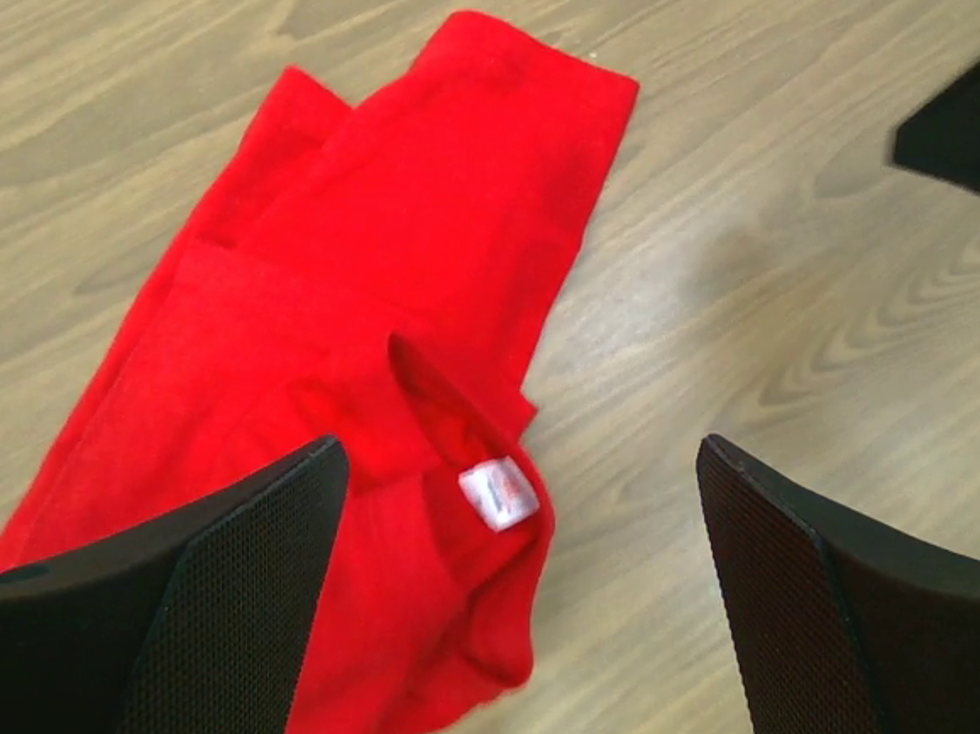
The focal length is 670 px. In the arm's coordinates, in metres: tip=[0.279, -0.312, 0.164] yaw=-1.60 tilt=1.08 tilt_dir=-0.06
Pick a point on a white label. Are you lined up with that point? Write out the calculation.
White label: pixel (495, 486)
Where the gripper would land if lowered vertically: (518, 477)
Gap right in the picture: about -0.009 m
Gap up in the picture: about -0.003 m
Picture right, in the arm's axes = (cos(yaw), sin(yaw)) = (cos(-1.60), sin(-1.60)) = (-0.029, -1.000)
Picture up, in the arm's axes = (-sin(yaw), cos(yaw)) = (1.000, -0.029)
Move = gap right * picture right + gap up * picture up = -0.009 * (-0.029, -1.000) + (-0.003) * (1.000, -0.029) = (-0.003, 0.009) m
Target = tip + move = (0.279, -0.312) + (-0.003, 0.009) = (0.276, -0.303) m
Distance to move = sqrt((-0.003)^2 + 0.009^2) = 0.009 m
Lined up (within 0.02 m)? 0.009 < 0.02, so yes
